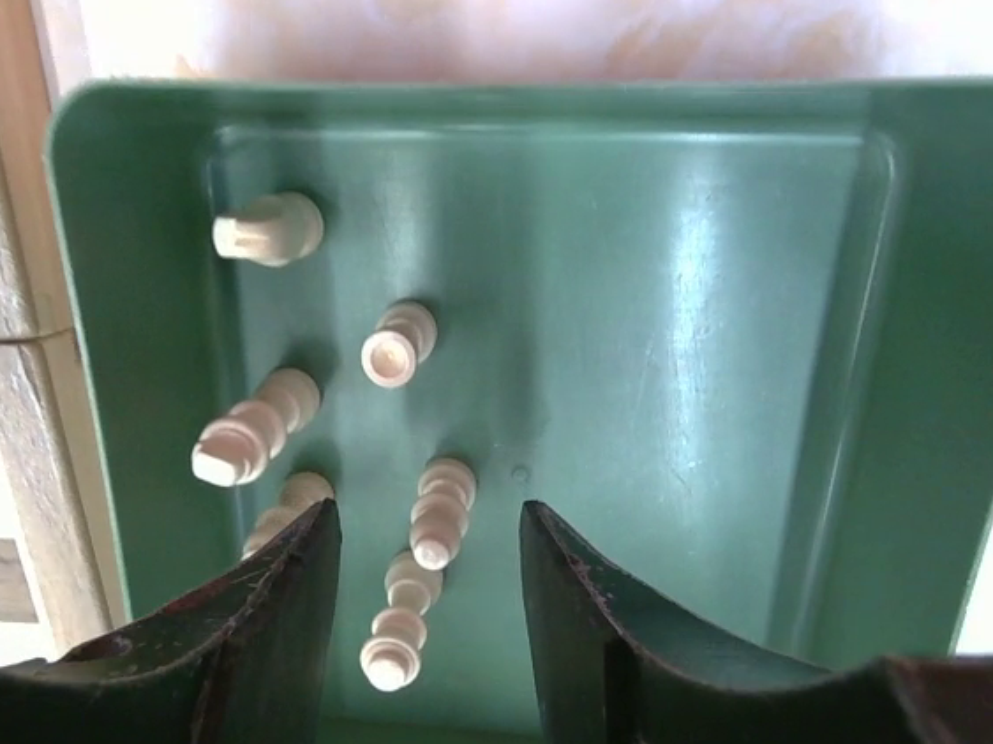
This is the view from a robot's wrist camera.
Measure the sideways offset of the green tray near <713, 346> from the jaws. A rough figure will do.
Right 7 cm.

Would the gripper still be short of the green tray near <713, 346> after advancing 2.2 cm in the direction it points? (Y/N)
Y.

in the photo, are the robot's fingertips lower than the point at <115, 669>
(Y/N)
N.

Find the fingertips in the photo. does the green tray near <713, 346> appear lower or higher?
Higher.

